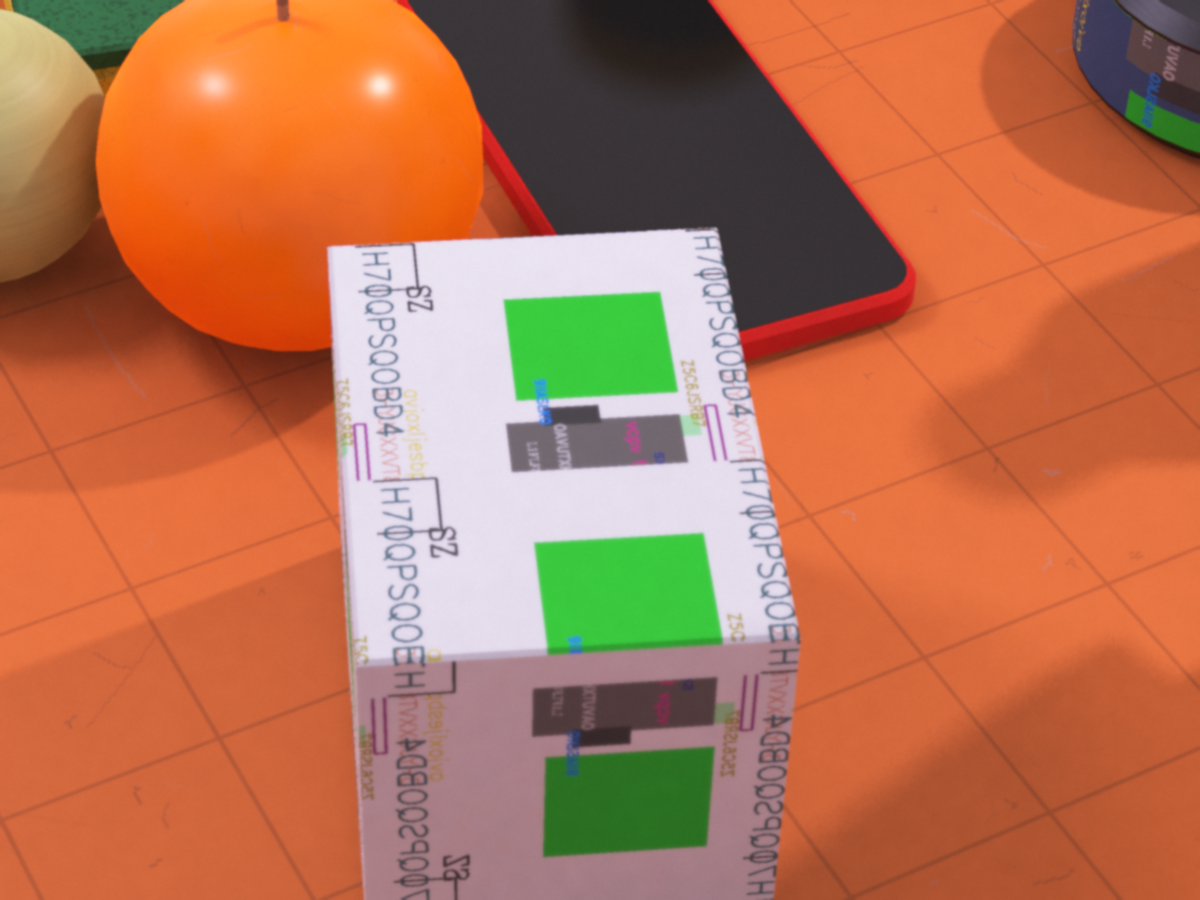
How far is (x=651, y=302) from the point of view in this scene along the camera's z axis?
54.3 cm

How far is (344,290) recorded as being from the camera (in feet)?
1.783

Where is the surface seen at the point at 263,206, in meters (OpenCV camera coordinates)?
(-0.064, -0.046, 0.596)

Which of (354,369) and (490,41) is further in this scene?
(490,41)

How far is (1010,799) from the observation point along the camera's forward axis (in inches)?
22.26

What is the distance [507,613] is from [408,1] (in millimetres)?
264

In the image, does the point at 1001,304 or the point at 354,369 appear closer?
the point at 354,369

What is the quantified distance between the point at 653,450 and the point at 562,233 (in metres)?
0.152

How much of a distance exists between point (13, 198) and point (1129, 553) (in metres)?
0.231

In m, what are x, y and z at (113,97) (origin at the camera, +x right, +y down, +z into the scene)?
(-0.096, -0.069, 0.618)

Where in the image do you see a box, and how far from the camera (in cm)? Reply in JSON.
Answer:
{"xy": [558, 572], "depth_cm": 49.7}

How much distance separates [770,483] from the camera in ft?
2.039

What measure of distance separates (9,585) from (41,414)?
0.154 feet

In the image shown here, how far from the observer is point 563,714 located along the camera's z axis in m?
0.495

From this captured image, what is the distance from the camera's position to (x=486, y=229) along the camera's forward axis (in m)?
0.675

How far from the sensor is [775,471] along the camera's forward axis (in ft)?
2.047

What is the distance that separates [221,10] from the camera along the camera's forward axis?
612 mm

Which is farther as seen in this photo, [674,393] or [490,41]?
[490,41]
